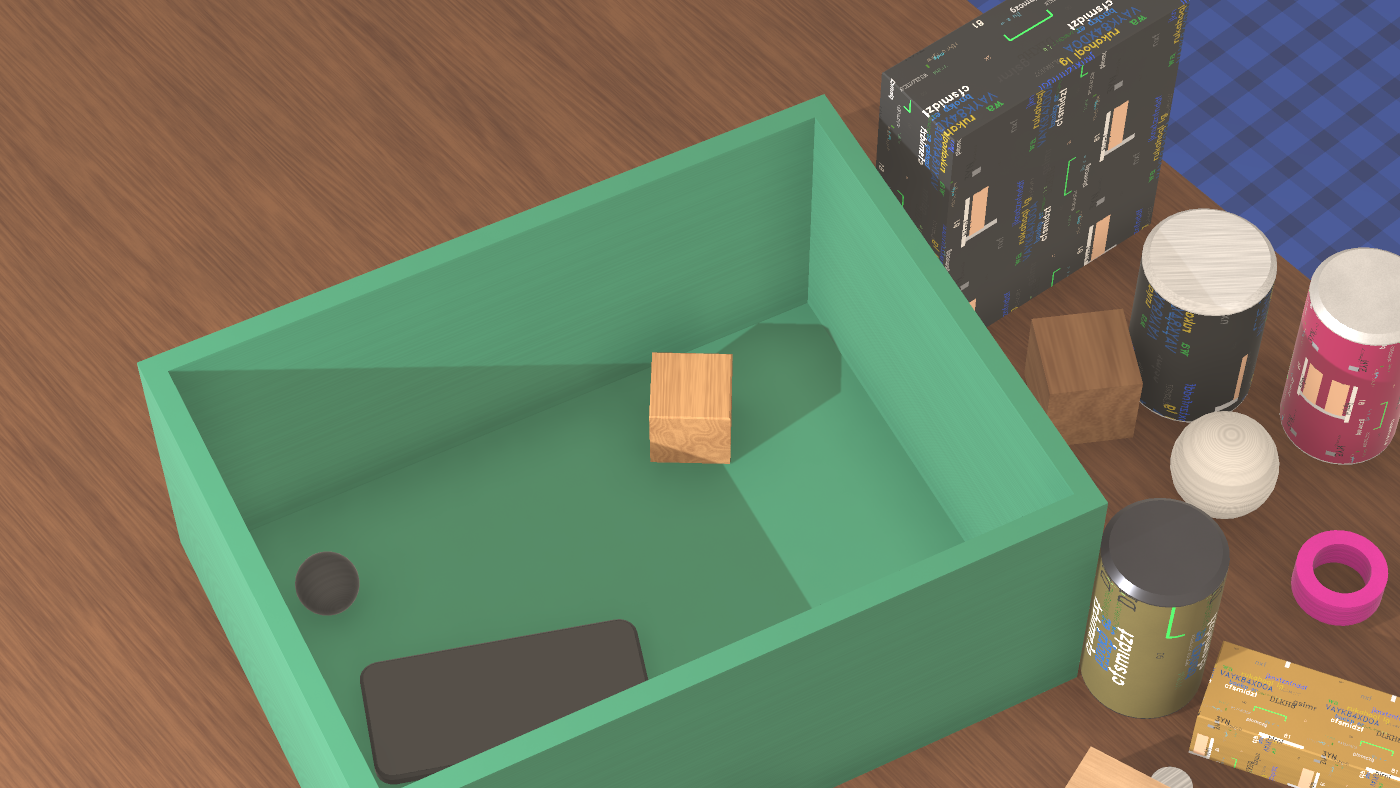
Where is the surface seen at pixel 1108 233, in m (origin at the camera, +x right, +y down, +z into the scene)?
(0.240, -0.094, 1.912)

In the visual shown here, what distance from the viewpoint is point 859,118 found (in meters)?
1.988

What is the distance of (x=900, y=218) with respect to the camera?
67.96 inches

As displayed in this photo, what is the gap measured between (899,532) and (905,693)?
0.155 m

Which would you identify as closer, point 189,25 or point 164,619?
point 164,619

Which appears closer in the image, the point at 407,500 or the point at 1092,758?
the point at 1092,758

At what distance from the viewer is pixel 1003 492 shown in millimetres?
1718

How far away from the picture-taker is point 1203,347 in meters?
1.793

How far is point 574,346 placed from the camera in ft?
5.986

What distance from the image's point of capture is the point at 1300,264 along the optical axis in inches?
117.29

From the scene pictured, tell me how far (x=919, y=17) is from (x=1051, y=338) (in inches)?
11.78

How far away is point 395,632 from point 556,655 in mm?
91

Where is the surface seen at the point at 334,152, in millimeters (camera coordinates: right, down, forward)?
(-221, -146, 1974)

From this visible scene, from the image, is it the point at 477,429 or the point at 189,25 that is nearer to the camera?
the point at 477,429

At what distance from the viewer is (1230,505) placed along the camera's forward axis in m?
1.783

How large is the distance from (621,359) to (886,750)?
11.35 inches

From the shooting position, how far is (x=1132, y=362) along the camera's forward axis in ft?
5.958

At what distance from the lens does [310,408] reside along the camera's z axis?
175.2 cm

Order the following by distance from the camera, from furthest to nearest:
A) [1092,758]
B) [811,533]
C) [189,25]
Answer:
[189,25], [811,533], [1092,758]

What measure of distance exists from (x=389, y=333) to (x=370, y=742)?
0.217m

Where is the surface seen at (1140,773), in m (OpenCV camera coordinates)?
(0.229, 0.197, 1.690)

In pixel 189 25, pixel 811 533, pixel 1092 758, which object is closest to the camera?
pixel 1092 758

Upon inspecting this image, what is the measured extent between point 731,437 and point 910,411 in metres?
0.108
